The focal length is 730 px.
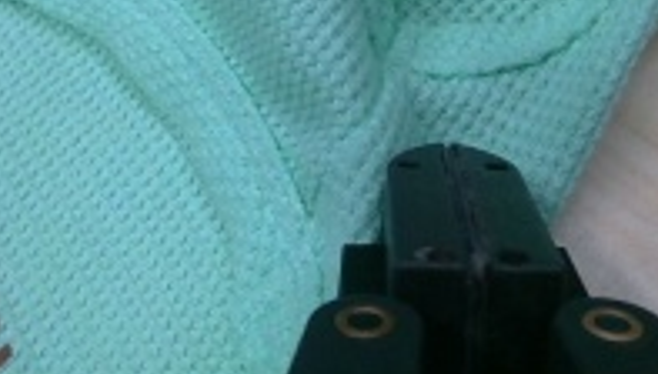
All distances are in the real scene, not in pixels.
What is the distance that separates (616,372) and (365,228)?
0.038 meters

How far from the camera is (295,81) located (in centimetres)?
9.9

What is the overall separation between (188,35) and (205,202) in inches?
1.09

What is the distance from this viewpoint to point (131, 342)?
94 millimetres

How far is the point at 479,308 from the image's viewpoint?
73 millimetres

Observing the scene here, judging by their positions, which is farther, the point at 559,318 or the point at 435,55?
the point at 435,55

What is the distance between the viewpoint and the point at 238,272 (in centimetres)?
9.5

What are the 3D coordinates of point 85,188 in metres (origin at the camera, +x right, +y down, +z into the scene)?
(-0.034, 0.000, 0.103)

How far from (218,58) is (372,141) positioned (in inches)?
1.08

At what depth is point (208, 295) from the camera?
9.5 cm

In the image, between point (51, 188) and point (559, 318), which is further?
point (51, 188)

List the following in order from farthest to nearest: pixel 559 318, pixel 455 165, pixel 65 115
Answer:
pixel 65 115 → pixel 455 165 → pixel 559 318

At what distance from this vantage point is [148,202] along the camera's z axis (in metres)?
0.101

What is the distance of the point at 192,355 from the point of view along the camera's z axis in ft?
0.304

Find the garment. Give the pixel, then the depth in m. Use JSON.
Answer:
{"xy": [85, 1], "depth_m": 0.117}

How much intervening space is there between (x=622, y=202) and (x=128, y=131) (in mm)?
78

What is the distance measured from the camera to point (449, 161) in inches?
3.63

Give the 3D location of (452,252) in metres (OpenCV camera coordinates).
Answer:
(0.013, 0.007, 0.075)
